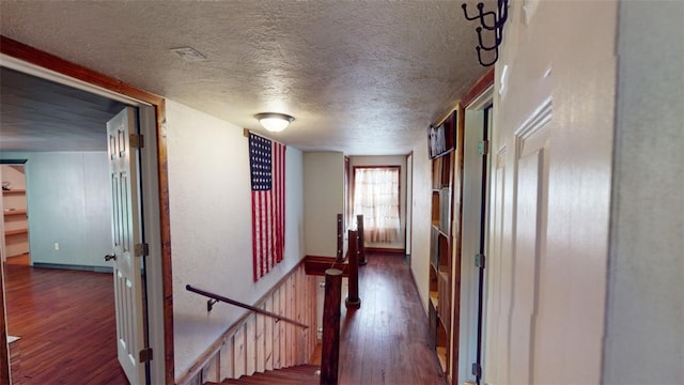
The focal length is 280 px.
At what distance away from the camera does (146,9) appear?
3.05 feet

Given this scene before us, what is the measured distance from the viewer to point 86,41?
1.15m

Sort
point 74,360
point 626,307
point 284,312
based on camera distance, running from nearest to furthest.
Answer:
point 626,307 < point 74,360 < point 284,312

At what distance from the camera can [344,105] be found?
6.63 feet

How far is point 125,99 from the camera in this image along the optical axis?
1713 mm

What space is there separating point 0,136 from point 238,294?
3516mm

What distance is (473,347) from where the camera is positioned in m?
1.90

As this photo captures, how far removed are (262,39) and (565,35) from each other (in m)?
1.08

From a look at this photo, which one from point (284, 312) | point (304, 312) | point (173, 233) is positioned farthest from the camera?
point (304, 312)

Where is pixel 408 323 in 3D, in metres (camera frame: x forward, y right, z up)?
(3.13, 0.76, -1.48)

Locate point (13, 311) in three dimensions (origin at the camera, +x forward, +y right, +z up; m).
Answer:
(3.39, -4.03, -1.46)

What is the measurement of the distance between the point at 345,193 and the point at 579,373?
215 inches

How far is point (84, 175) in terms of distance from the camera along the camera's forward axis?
189 inches

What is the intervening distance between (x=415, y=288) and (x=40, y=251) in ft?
21.5

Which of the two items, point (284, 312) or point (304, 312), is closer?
point (284, 312)

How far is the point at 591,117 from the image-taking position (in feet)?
0.76

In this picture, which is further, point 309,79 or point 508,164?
point 309,79

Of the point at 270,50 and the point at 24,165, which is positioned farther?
the point at 24,165

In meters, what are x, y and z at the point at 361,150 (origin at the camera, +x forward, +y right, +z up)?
(4.98, 0.36, 0.76)

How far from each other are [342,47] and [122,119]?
5.62 ft

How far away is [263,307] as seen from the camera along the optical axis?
11.5 feet

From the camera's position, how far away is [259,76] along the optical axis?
1485 millimetres

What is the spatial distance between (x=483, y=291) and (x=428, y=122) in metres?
1.55
